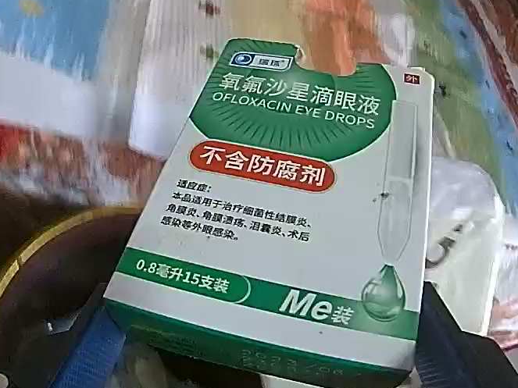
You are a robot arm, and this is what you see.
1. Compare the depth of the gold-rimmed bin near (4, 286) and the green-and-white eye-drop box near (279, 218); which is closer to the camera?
Pretty sure it's the green-and-white eye-drop box.
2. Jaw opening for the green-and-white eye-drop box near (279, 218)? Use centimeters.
Maybe 6.9 centimeters.
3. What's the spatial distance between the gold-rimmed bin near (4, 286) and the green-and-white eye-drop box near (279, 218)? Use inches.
It's about 9.3 inches.
